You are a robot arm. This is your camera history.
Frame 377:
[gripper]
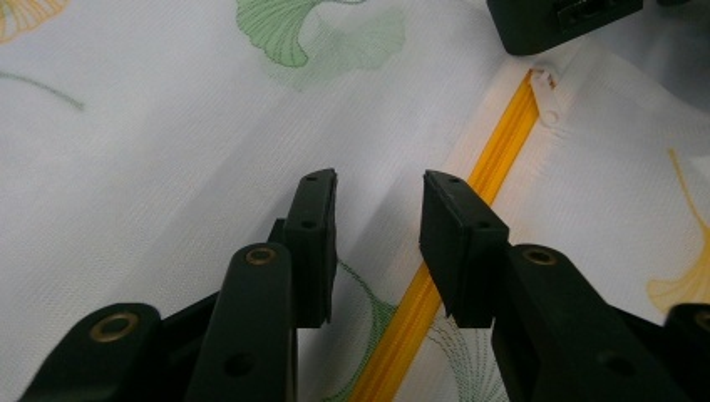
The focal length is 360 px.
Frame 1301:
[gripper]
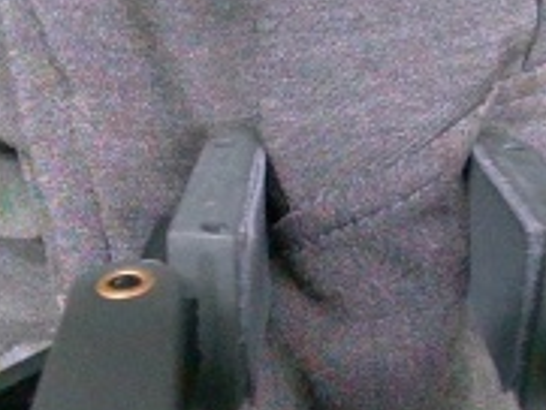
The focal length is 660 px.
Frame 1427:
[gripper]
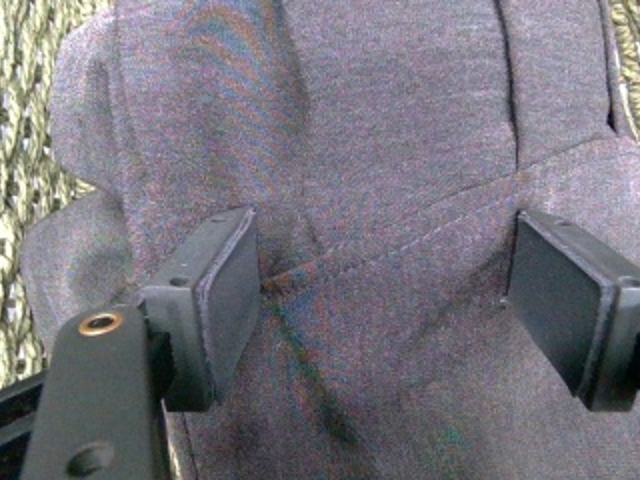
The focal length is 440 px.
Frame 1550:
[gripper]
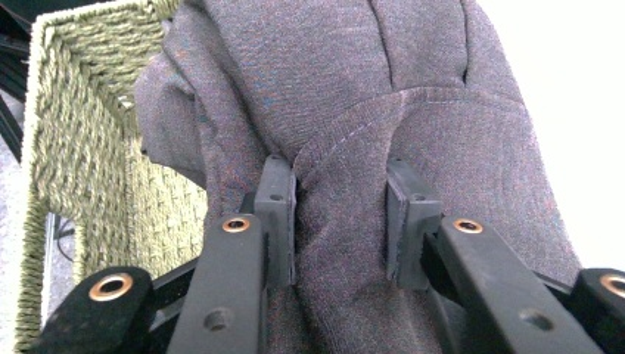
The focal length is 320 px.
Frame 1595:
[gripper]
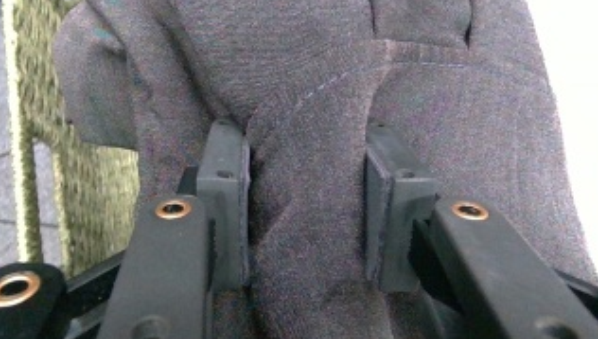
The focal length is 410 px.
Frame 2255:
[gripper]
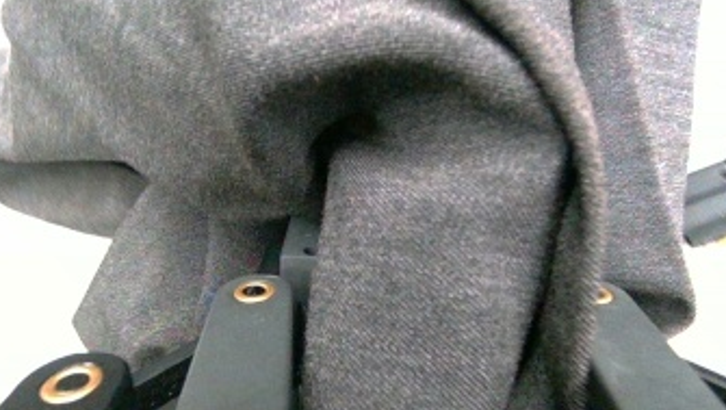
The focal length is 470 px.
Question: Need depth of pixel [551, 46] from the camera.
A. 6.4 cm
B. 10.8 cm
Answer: A.

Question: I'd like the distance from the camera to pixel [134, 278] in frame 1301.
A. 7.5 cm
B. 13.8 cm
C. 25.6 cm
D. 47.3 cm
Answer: A.

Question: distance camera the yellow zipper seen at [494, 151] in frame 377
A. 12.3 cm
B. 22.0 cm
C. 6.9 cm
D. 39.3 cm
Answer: A.

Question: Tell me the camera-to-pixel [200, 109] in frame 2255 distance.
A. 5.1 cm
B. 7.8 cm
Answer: B.

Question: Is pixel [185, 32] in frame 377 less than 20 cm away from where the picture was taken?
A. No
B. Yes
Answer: B.

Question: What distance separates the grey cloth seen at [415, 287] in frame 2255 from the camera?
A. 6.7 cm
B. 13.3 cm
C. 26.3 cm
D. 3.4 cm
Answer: A.

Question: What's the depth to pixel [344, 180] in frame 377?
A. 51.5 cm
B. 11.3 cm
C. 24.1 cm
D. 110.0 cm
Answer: B.

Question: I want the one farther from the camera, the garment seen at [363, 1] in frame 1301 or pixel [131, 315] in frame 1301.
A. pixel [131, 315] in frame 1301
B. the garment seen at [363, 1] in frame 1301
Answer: B.

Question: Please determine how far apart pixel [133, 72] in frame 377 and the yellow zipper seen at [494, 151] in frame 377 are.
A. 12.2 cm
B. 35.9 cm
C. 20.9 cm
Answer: A.

